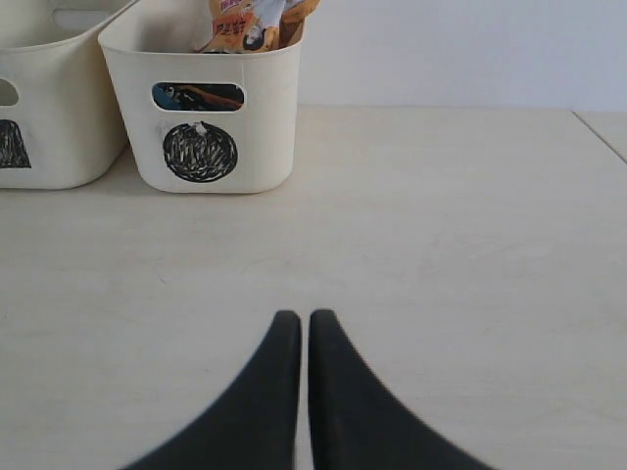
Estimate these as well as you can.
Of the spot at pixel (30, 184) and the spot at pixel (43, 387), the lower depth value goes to the spot at pixel (43, 387).
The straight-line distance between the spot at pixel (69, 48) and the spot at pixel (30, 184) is 147 millimeters.
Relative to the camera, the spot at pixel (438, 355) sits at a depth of 326 millimeters.
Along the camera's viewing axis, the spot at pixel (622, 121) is 648 millimeters out.
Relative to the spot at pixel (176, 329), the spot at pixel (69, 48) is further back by 68 millimeters.
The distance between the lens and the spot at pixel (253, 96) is 411 millimeters.
